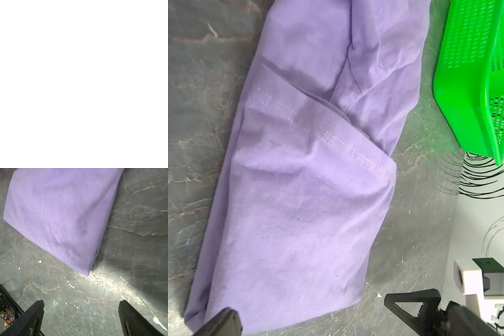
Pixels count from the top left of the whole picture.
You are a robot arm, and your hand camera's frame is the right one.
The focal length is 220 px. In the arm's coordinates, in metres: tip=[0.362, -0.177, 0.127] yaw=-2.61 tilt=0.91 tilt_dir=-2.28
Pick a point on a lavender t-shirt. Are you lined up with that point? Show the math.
Lavender t-shirt: pixel (312, 181)
Going straight down, the gripper lands at: (248, 256)
Gap right in the image ≈ 0.063 m
Gap up in the image ≈ 0.036 m
Image right, in the arm's axes = (cos(yaw), sin(yaw)) = (cos(-2.61), sin(-2.61)) = (-0.862, -0.507)
Image up, in the arm's axes = (-sin(yaw), cos(yaw)) = (0.507, -0.862)
Move = gap right · image right + gap up · image up = 0.063 · (-0.862, -0.507) + 0.036 · (0.507, -0.862) = (-0.036, -0.063) m
New position = tip + move = (0.362, -0.177) + (-0.036, -0.063) = (0.326, -0.240) m
Length of the move = √((-0.036)² + (-0.063)²) = 0.073 m
Lined up (within 0.02 m)? 0.073 ≥ 0.02, so no
